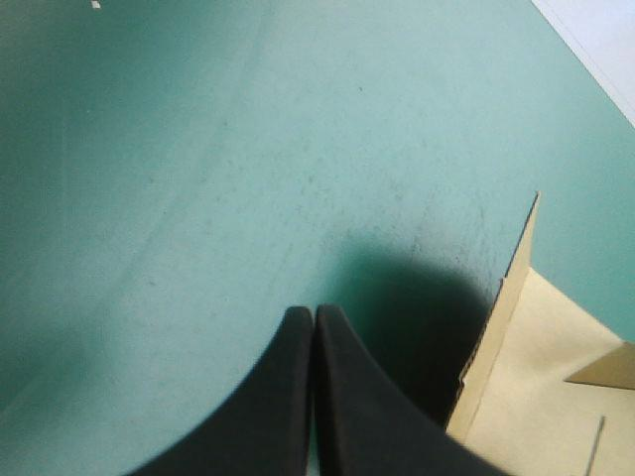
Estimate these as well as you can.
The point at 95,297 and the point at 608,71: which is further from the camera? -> The point at 608,71 is deeper.
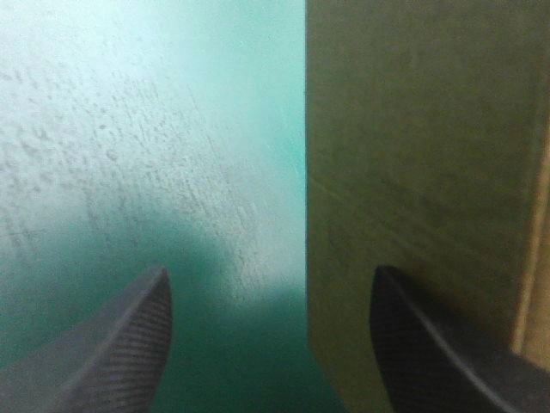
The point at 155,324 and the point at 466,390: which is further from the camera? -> The point at 155,324 is deeper.
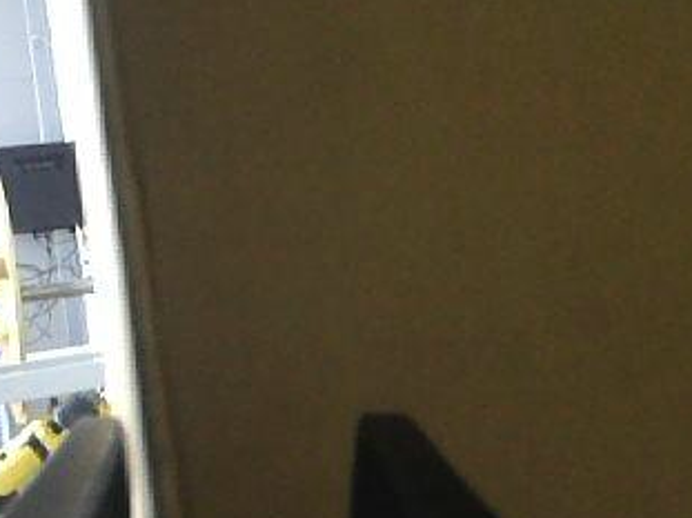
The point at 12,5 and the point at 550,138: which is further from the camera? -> The point at 12,5 is deeper.
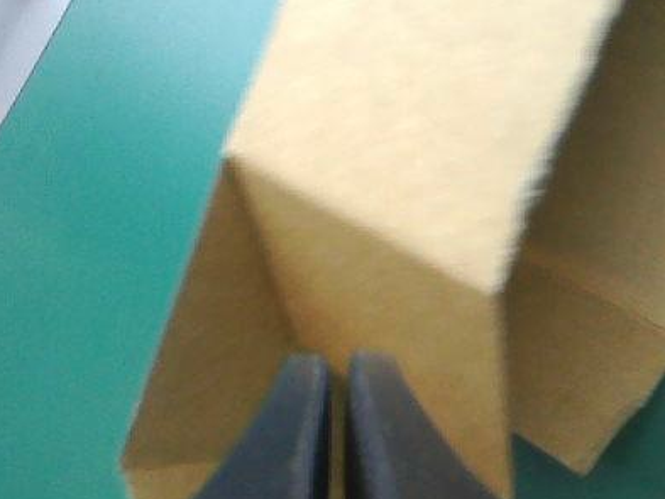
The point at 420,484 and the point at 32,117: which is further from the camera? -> The point at 32,117 is deeper.
